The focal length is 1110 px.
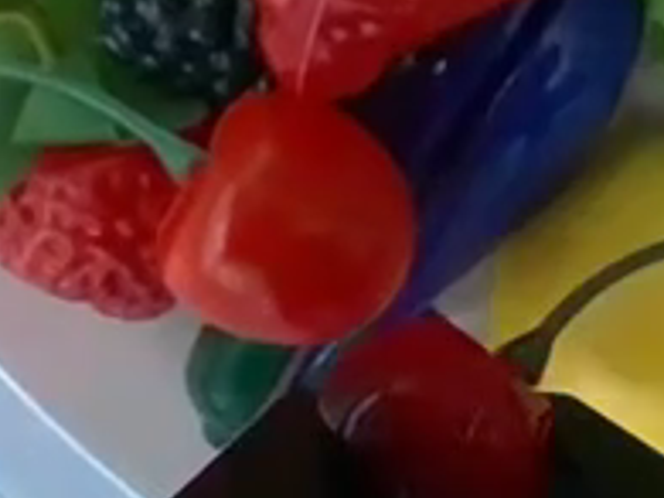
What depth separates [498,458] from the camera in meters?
0.09

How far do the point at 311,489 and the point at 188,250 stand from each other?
0.03 metres

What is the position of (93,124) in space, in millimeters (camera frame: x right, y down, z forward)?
(-24, -13, 112)

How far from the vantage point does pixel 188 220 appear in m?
0.10

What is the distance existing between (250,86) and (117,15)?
15 millimetres

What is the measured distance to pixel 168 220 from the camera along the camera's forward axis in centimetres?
10.9

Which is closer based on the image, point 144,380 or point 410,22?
point 410,22

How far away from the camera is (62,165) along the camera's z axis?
0.11 metres

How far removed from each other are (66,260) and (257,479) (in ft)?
0.14

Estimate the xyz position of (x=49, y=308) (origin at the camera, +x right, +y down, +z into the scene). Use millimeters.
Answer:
(-39, 8, 152)

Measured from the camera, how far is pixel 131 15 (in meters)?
0.11

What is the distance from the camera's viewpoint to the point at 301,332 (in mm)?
105

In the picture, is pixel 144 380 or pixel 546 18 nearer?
pixel 546 18

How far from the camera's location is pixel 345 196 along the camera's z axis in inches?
4.06

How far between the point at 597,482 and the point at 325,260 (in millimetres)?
32

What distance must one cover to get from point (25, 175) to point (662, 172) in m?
0.07

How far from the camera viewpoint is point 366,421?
0.309 ft

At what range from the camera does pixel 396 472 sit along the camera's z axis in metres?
0.09

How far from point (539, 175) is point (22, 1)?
0.182ft

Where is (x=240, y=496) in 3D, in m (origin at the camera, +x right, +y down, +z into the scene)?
(-0.007, 0.018, 0.080)

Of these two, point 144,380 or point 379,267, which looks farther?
point 144,380
